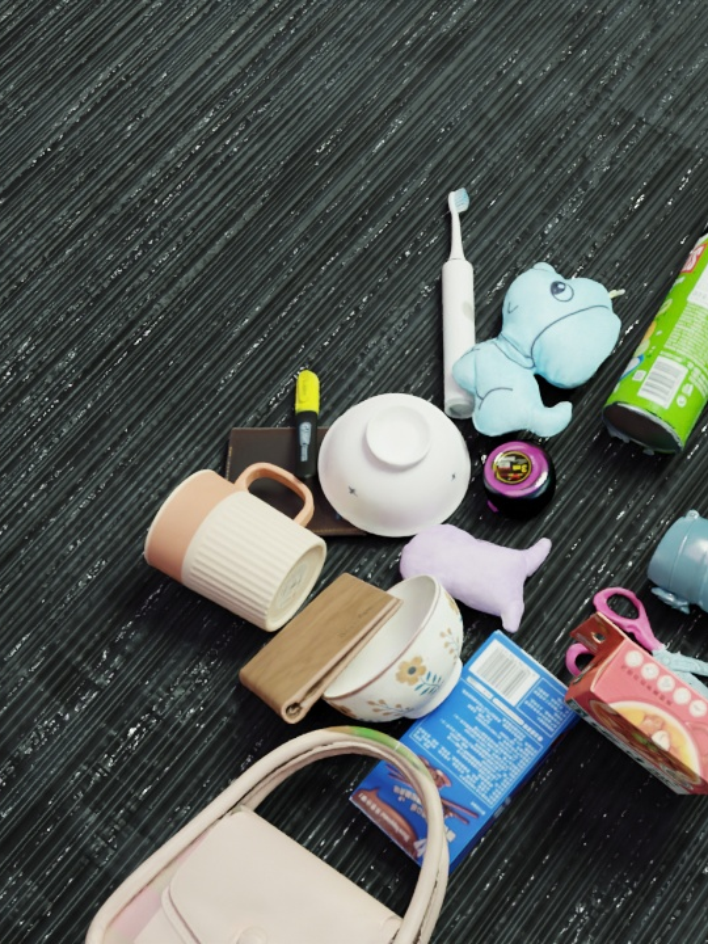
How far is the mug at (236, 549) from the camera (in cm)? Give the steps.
Edge pixels: (169, 495), (319, 578)
Real span ≈ 12.9 cm
Span in the image = sqrt((319 - 169)^2 + (578 - 495)^2) = 171 px
Focal length ≈ 1200 px
Depth = focal length * real span / span in the image = 1200 * 12.9 / 171 = 90.5 cm
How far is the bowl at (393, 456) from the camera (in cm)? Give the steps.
Edge pixels: (317, 464), (471, 464)
Real span ≈ 11.7 cm
Span in the image = 471 - 317 = 154 px
Depth = focal length * real span / span in the image = 1200 * 11.7 / 154 = 91.2 cm
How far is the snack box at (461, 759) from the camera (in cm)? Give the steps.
Edge pixels: (543, 666), (391, 841)
Real span ≈ 16.2 cm
Span in the image = sqrt((543 - 391)^2 + (841 - 666)^2) = 232 px
Depth = focal length * real span / span in the image = 1200 * 16.2 / 232 = 83.8 cm
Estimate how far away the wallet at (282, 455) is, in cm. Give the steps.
Edge pixels: (231, 429), (362, 535)
Real span ≈ 13.4 cm
Span in the image = sqrt((362 - 231)^2 + (535 - 429)^2) = 169 px
Depth = focal length * real span / span in the image = 1200 * 13.4 / 169 = 95.1 cm
